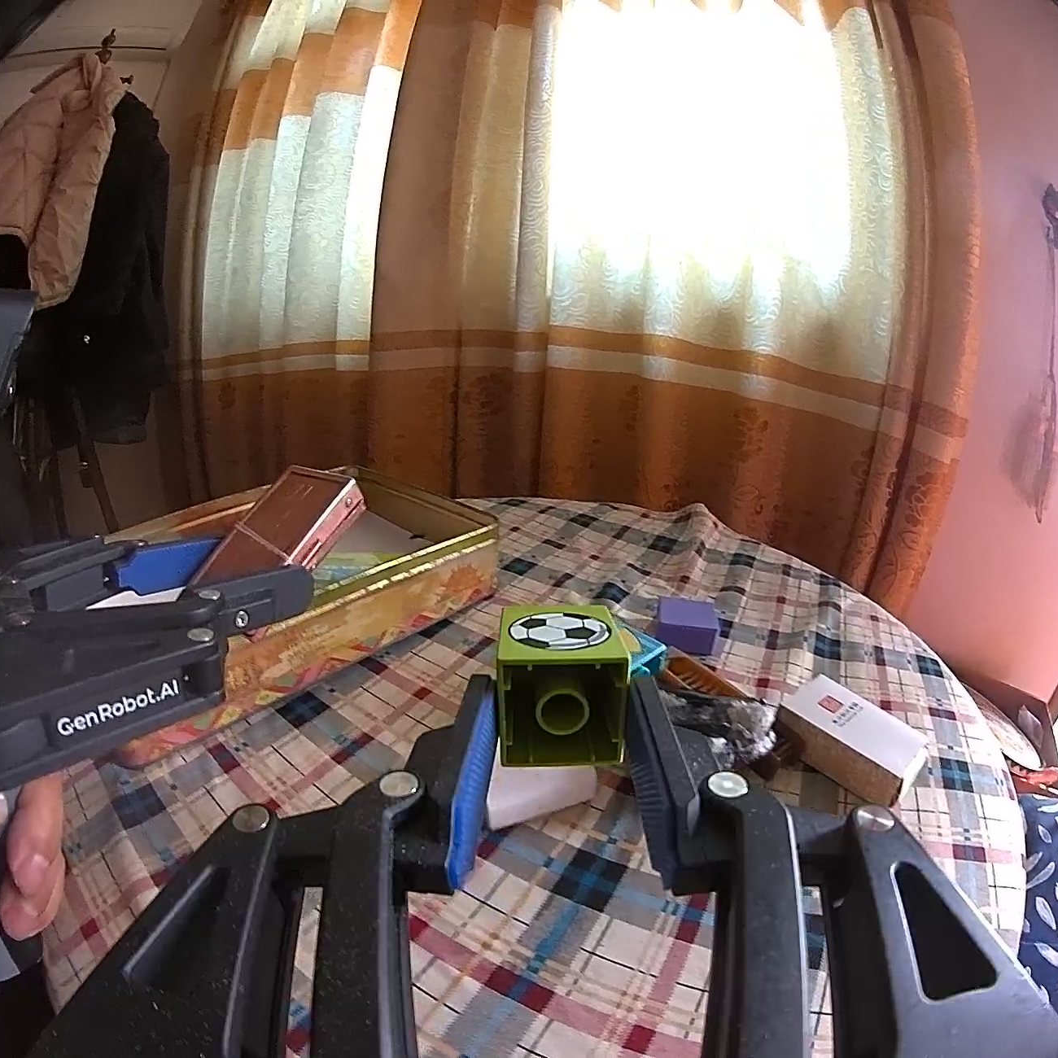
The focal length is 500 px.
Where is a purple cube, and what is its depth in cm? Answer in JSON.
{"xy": [684, 622], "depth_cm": 30.3}
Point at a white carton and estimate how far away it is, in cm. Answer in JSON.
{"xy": [852, 740], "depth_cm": 19.1}
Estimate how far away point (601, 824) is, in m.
0.185
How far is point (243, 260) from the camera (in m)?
0.976
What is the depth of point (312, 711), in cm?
22.8
